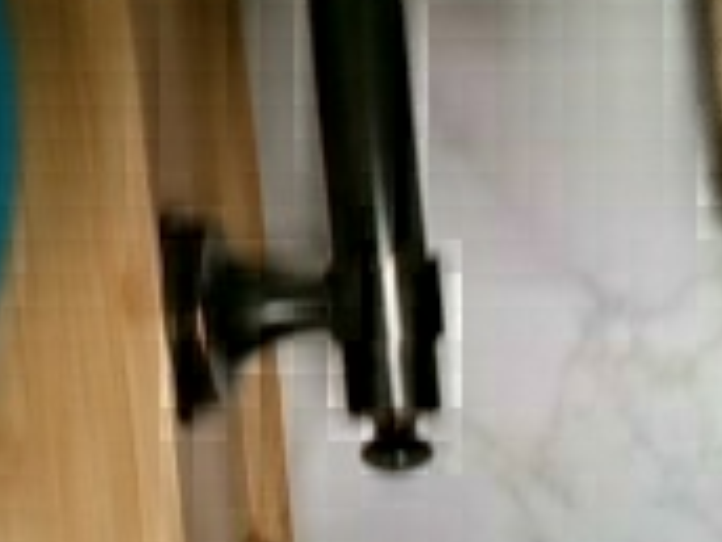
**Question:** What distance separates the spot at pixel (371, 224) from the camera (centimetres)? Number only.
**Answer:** 28.0

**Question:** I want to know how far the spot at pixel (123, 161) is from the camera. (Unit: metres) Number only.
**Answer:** 0.246

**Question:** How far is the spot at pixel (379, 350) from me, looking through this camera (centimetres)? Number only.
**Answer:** 28.1

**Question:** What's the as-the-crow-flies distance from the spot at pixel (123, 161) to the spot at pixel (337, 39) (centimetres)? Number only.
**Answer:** 6.0

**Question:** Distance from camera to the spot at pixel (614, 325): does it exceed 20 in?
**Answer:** No.

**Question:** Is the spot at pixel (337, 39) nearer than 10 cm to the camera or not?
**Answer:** No.

